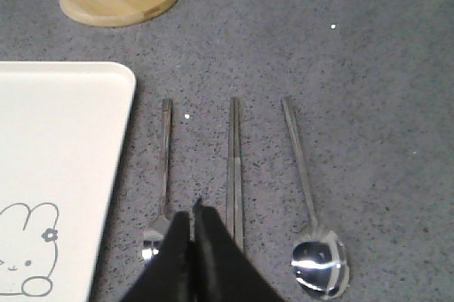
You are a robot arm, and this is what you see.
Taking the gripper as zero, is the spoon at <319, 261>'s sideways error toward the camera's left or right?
right
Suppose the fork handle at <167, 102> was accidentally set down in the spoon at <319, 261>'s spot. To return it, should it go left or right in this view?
left
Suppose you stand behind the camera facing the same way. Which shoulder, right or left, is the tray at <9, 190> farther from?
right
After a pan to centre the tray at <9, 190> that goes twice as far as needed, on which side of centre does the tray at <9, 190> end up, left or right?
right
